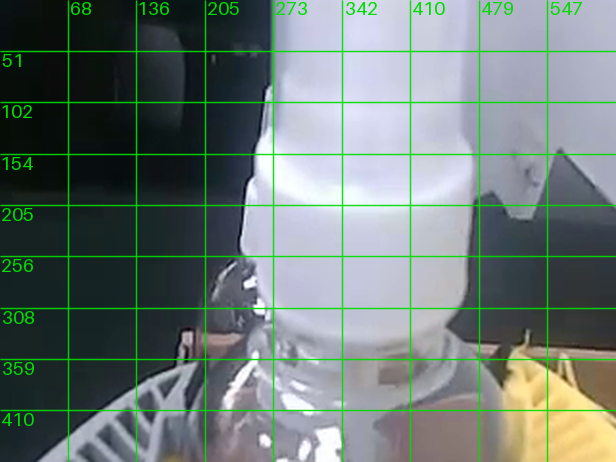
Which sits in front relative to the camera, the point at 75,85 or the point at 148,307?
Between the point at 75,85 and the point at 148,307, the one closer to the camera is the point at 148,307.
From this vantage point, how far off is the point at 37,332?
Along the camera's viewing axis, the point at 37,332 is 34.4 cm out.
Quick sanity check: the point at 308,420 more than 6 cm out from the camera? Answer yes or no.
yes
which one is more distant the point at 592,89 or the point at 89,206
Looking at the point at 592,89 and the point at 89,206, the one further back is the point at 592,89.
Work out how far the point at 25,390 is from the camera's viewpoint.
The range from the camera to the point at 25,390 is 31.6 cm.
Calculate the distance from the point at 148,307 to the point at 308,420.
The vector from the point at 148,307 to the point at 308,420 has a length of 27.7 cm.
